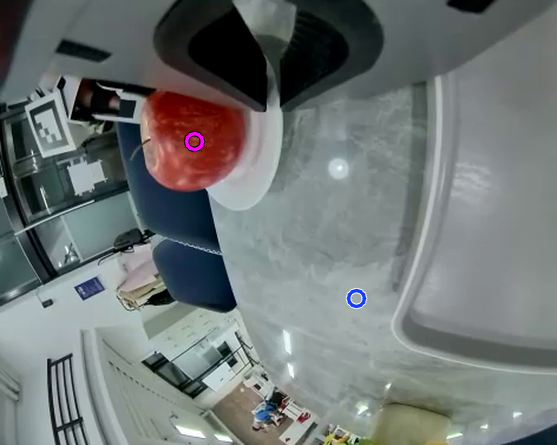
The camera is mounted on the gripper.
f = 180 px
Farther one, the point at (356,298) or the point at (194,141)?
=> point at (356,298)
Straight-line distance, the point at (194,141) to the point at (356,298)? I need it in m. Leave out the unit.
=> 0.179
